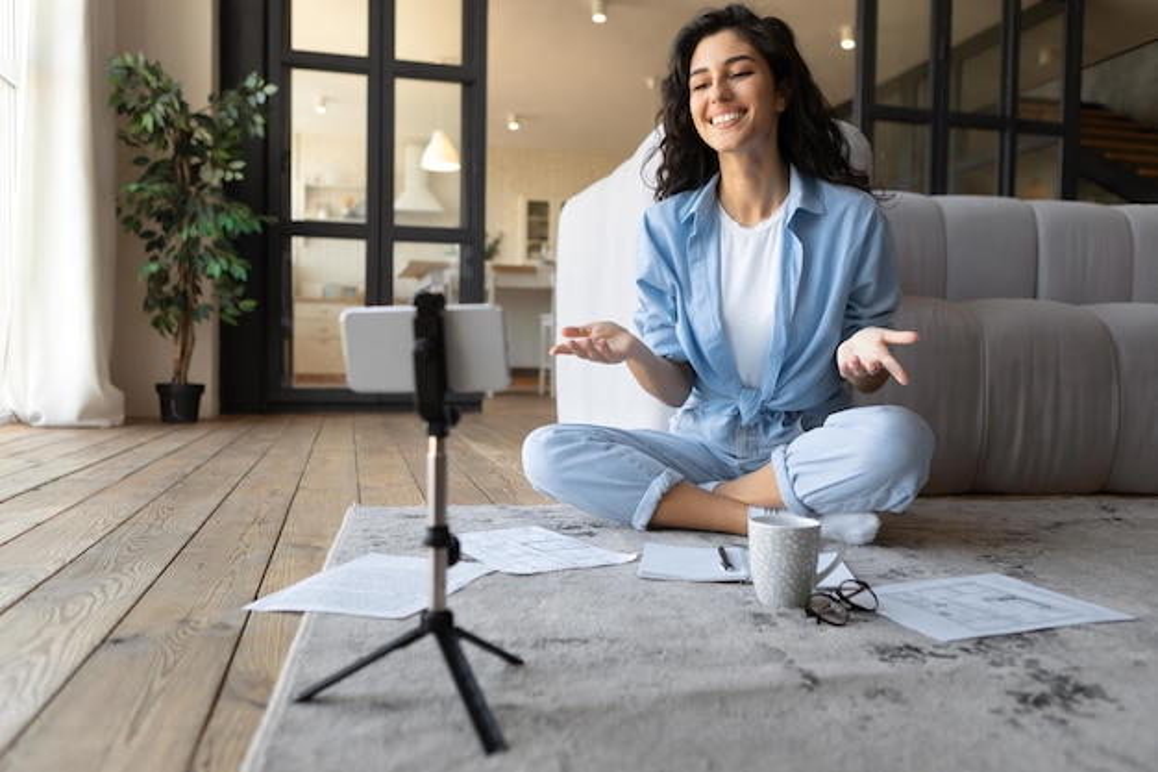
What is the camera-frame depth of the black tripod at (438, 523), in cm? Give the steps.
Edge pixels: (419, 291), (314, 698)
Physical size across the view ≈ 36.4 cm
Size in pixels = sqrt((419 - 314)^2 + (698 - 291)^2) = 420 px
Focal length ≈ 910 px
Depth = focal length * physical size / size in pixels = 910 * 36.4 / 420 = 78.9 cm
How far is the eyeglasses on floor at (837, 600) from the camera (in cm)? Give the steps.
Edge pixels: (806, 615), (876, 592)
Physical size across the view ≈ 9.2 cm
Size in pixels = sqrt((876 - 806)^2 + (615 - 592)^2) = 74 px
Depth = focal length * physical size / size in pixels = 910 * 9.2 / 74 = 113.1 cm
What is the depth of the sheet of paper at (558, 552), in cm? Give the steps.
Edge pixels: (486, 566), (636, 552)
Physical size across the view ≈ 23.3 cm
Size in pixels = sqrt((636 - 486)^2 + (566 - 552)^2) = 151 px
Depth = focal length * physical size / size in pixels = 910 * 23.3 / 151 = 140.4 cm
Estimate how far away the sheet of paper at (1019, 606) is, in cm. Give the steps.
Edge pixels: (875, 588), (1132, 619)
Physical size across the view ≈ 32.7 cm
Size in pixels = sqrt((1132 - 875)^2 + (619 - 588)^2) = 259 px
Depth = focal length * physical size / size in pixels = 910 * 32.7 / 259 = 114.9 cm
